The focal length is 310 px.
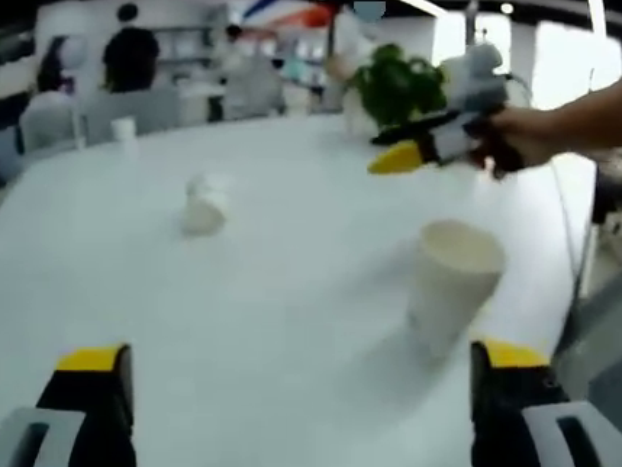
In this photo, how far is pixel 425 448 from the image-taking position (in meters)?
0.169

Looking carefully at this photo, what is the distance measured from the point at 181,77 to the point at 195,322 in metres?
5.119

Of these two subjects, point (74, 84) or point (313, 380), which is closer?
point (313, 380)

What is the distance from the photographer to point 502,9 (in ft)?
11.530

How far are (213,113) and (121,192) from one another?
98.77 inches

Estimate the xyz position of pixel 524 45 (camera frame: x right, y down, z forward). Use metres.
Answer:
(3.738, -3.103, 3.613)

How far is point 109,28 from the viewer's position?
10.203ft

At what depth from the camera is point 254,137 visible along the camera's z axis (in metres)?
0.928

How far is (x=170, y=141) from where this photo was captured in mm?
884

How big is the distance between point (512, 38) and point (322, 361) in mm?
6031

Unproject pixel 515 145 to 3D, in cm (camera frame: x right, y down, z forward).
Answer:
(22.8, -9.2, 27.8)

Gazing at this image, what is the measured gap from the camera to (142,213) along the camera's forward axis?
44.8 centimetres

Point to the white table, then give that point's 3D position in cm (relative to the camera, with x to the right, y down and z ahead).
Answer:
[234, 338], at (-6.7, 9.4, 25.8)

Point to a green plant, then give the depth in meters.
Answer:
(396, 84), 0.709 meters

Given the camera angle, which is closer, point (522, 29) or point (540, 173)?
point (540, 173)

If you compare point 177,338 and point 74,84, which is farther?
point 74,84

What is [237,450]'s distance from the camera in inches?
6.59

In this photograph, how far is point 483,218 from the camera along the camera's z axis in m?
0.491

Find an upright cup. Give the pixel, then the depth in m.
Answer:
(454,283), 0.188 m

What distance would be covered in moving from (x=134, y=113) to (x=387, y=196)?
110.6 centimetres
